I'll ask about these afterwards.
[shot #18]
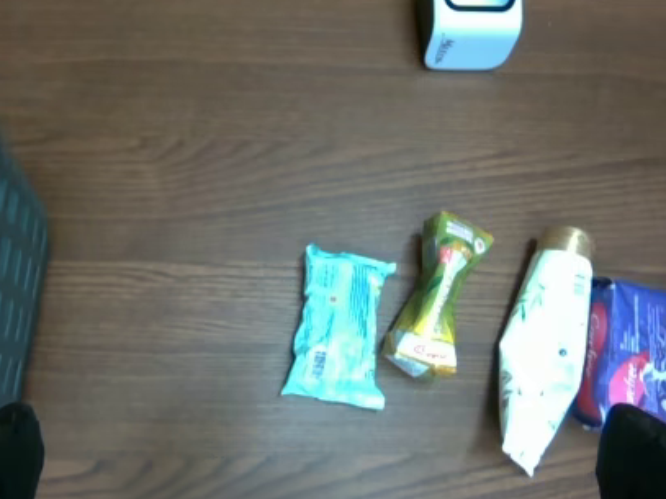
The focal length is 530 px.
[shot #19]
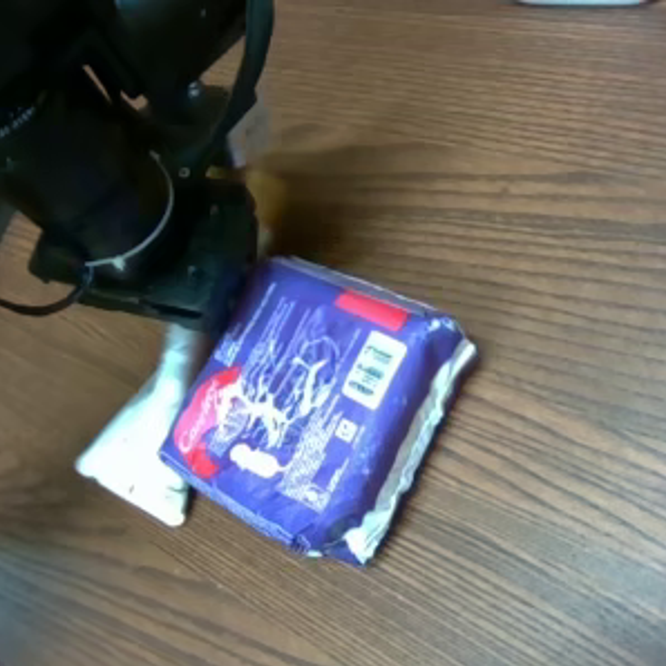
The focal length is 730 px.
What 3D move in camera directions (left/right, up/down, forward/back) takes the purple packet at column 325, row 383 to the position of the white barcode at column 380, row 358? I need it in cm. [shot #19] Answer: 2.6 centimeters right / 1.1 centimeters up / 1.1 centimeters back
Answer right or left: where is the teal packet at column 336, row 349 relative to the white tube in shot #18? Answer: left
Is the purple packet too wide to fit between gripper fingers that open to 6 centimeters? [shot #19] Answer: yes
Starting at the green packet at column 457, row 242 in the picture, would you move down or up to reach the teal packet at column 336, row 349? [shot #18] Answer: down
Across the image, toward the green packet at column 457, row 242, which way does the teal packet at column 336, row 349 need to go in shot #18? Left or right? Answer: right
